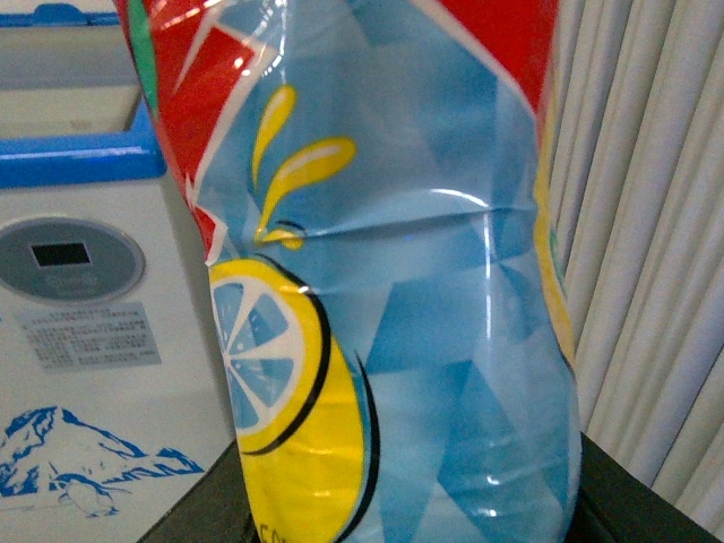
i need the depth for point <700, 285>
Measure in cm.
Around 35.4 cm
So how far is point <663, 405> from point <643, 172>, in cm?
Around 21.1 cm
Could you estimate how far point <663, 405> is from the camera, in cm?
Around 40.4 cm
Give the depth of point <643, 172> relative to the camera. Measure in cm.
Around 39.4 cm
